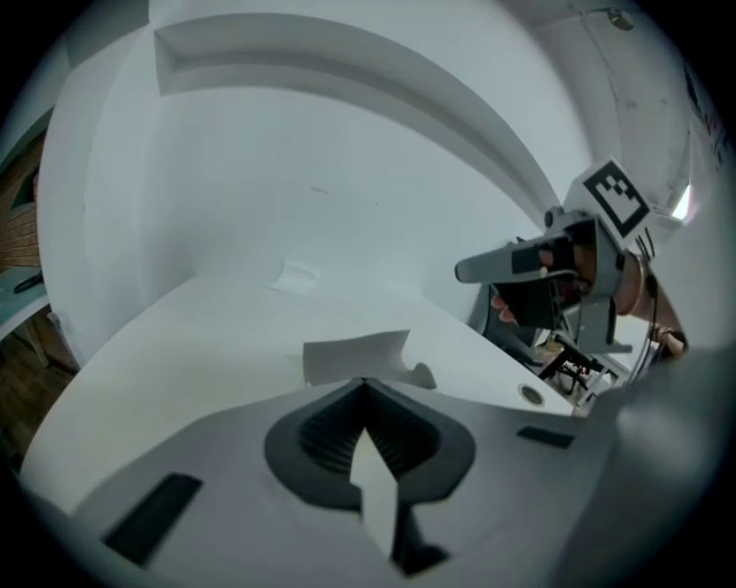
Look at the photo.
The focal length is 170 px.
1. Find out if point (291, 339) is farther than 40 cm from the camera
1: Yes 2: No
2
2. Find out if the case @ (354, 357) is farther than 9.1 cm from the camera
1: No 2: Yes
2
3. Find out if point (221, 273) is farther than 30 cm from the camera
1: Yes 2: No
1
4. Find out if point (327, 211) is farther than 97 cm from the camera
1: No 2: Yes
1
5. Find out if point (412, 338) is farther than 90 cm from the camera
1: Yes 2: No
2
